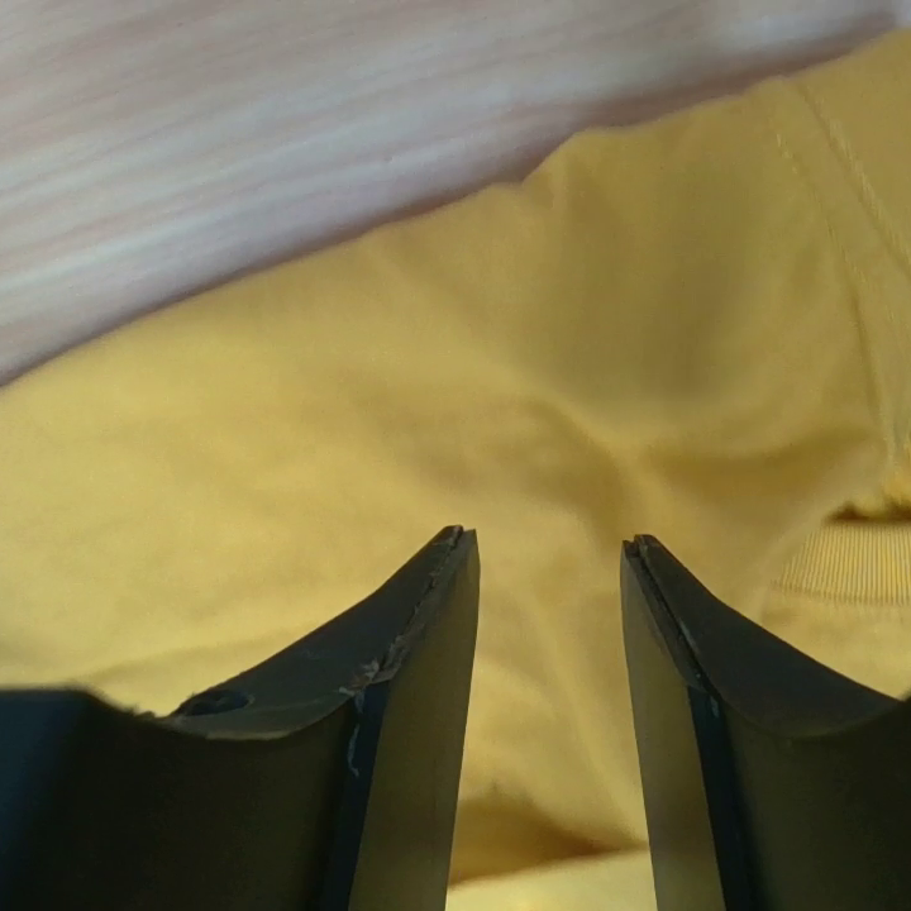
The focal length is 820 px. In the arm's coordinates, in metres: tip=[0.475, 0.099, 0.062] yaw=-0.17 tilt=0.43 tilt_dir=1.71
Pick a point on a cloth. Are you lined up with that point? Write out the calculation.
Cloth: pixel (635, 349)
Going straight down, the gripper lands at: (572, 447)
Gap right in the image ≈ 0.014 m
Gap up in the image ≈ 0.025 m
Image right, in the arm's axes = (cos(yaw), sin(yaw)) = (cos(-0.17), sin(-0.17)) = (0.986, -0.169)
Image up, in the arm's axes = (-sin(yaw), cos(yaw)) = (0.169, 0.986)
Move = gap right × image right + gap up × image up = 0.014 × (0.986, -0.169) + 0.025 × (0.169, 0.986) = (0.018, 0.022) m
Target = tip + move = (0.475, 0.099) + (0.018, 0.022) = (0.493, 0.121) m
Length of the move = √(0.018² + 0.022²) = 0.028 m
Lined up (within 0.02 m)? 0.028 ≥ 0.02, so no
